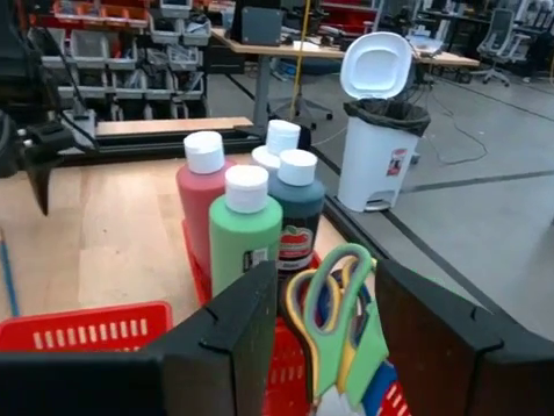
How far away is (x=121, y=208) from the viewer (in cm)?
48.4

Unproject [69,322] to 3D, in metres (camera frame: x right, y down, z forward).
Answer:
(-0.146, 0.081, 0.267)

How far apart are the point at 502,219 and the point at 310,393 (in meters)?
2.393

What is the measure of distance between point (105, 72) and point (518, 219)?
8.123 ft

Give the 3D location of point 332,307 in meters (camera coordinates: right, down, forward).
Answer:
(0.038, 0.068, 0.256)

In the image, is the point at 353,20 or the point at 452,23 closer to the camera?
the point at 353,20

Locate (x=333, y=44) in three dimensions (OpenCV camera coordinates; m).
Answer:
(0.361, -1.030, 2.376)

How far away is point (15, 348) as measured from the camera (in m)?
0.255

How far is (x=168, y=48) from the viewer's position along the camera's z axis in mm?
1978

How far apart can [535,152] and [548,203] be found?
1.056 meters

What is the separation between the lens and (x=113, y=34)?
1.907 metres

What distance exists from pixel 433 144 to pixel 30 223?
10.573 feet

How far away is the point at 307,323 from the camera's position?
9.89 inches

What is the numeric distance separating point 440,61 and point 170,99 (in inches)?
68.44

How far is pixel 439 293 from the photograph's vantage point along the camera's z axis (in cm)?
8.0

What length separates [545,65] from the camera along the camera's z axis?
17.935 feet

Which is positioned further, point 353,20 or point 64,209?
point 353,20

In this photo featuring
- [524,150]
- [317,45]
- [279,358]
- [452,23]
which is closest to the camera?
[279,358]

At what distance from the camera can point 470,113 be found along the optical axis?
4.152 m

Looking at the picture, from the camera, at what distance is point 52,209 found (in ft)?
1.531

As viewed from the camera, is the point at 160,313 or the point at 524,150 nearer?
the point at 160,313

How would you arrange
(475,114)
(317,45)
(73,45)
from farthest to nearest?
(475,114) → (317,45) → (73,45)

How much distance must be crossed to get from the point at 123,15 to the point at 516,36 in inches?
219.10
